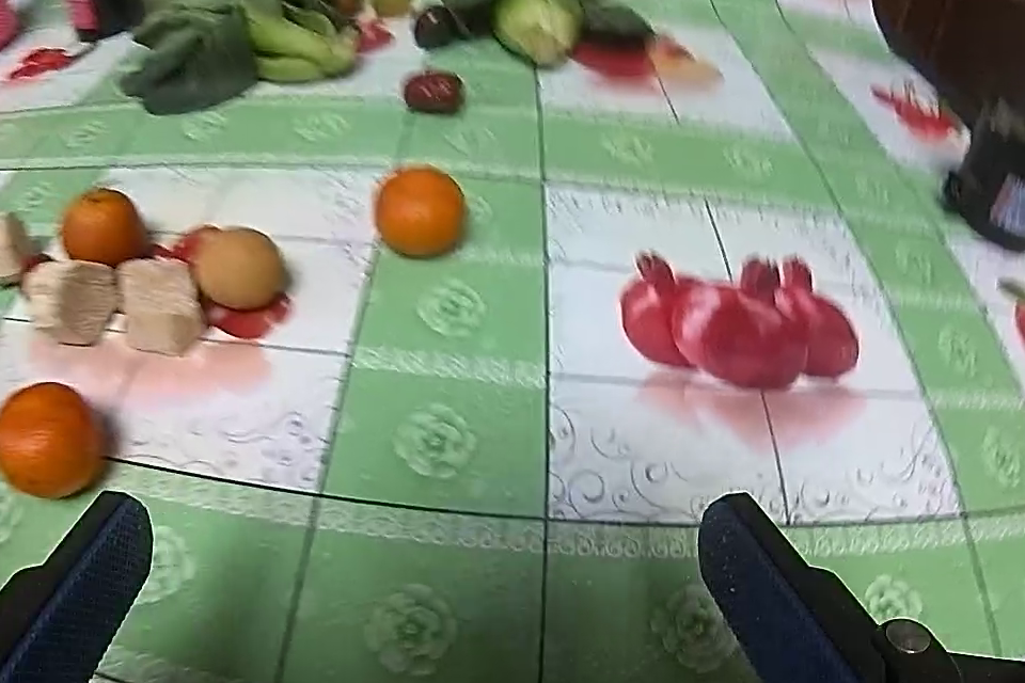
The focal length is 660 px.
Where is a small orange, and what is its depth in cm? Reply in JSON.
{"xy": [420, 202], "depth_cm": 20.9}
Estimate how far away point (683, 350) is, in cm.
19.4
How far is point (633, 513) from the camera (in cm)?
15.7
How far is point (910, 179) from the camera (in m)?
0.267
